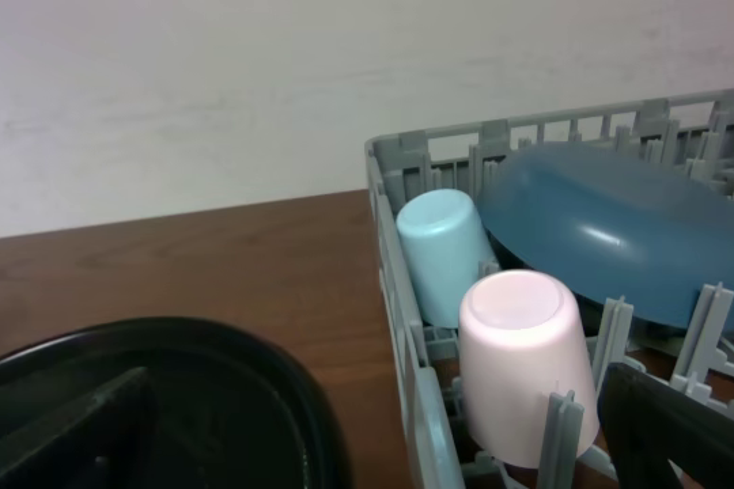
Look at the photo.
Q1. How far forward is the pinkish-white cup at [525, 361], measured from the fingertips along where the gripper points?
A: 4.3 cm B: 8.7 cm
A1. B

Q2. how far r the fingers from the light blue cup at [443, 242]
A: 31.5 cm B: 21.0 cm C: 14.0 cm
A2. B

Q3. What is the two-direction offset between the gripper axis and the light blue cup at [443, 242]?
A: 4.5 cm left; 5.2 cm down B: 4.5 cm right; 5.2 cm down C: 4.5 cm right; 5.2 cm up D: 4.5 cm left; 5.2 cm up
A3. B

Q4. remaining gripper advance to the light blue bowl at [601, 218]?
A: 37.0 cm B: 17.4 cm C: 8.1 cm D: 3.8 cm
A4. B

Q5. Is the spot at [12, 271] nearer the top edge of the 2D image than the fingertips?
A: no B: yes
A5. B

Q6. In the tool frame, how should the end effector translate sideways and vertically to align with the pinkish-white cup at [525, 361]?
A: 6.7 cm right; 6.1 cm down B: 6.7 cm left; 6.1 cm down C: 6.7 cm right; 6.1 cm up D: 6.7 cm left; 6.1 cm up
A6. A

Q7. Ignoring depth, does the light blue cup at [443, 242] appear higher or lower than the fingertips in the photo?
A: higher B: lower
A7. A

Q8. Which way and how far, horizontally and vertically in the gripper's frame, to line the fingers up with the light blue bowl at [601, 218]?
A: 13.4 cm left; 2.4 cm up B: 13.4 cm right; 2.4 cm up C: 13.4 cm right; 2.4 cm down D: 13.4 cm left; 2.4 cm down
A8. C

